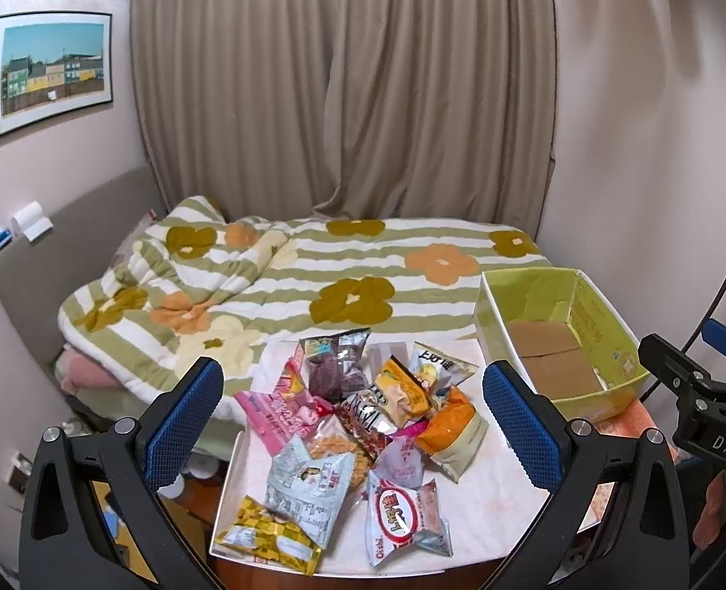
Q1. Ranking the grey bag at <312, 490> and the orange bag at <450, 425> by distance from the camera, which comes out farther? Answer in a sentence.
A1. Measured from the camera, the farther of the grey bag at <312, 490> and the orange bag at <450, 425> is the orange bag.

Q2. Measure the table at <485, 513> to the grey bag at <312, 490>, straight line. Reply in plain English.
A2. Straight-line distance, the table at <485, 513> to the grey bag at <312, 490>: 23.5 cm.

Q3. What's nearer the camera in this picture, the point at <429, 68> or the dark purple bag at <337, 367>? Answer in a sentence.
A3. In this photo, of the point at <429, 68> and the dark purple bag at <337, 367>, the one closer to the camera is the dark purple bag at <337, 367>.

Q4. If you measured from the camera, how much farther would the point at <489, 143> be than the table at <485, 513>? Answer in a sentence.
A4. Taking the table at <485, 513> as the reference, the point at <489, 143> is farther away by 100.8 cm.

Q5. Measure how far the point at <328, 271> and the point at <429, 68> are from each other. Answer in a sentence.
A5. The straight-line distance between the point at <328, 271> and the point at <429, 68> is 102.8 cm.

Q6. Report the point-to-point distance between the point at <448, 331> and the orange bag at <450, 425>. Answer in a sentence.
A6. The orange bag at <450, 425> lies at a distance from the point at <448, 331> of about 52.4 cm.

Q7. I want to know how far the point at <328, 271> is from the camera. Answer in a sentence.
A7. By my estimate, the point at <328, 271> is 112.6 cm from the camera.

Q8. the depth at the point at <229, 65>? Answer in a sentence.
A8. In camera coordinates, the point at <229, 65> has a depth of 106.1 cm.

